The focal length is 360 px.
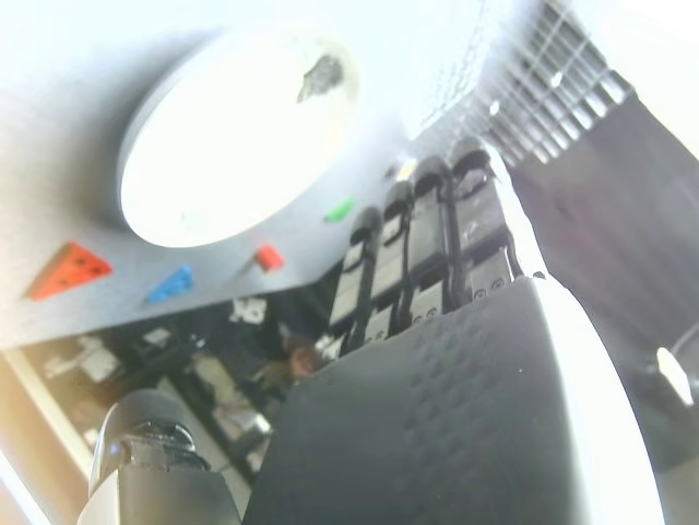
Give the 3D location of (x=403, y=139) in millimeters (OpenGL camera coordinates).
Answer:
(44, 201, -517)

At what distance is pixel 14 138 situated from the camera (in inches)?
6.09

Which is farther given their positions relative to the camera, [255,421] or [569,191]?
[255,421]

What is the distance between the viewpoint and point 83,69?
0.501 ft

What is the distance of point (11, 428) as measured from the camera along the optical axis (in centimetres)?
44.0

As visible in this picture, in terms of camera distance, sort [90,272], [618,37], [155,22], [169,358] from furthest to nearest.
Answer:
[169,358] → [618,37] → [90,272] → [155,22]

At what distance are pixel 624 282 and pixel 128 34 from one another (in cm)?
101.1

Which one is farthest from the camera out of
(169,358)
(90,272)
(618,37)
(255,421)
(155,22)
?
(255,421)

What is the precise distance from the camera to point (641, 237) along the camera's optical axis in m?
0.807

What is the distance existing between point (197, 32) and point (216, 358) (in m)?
2.358

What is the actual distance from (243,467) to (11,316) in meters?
2.349

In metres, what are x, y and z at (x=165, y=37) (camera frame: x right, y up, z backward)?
(-0.099, 0.115, -0.167)

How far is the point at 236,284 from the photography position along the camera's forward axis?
0.542m

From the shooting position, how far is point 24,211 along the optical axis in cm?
18.9

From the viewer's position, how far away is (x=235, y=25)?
0.188m

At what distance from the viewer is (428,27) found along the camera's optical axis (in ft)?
1.053

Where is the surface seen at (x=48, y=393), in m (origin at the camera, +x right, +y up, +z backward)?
(-0.493, -0.173, -0.533)

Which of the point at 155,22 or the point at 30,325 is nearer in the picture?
the point at 155,22

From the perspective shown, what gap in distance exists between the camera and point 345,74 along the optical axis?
26.1 cm

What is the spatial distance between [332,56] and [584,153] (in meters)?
0.782

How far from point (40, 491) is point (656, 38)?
2.843 feet

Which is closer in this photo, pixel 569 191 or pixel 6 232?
pixel 6 232

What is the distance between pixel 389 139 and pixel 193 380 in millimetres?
2256
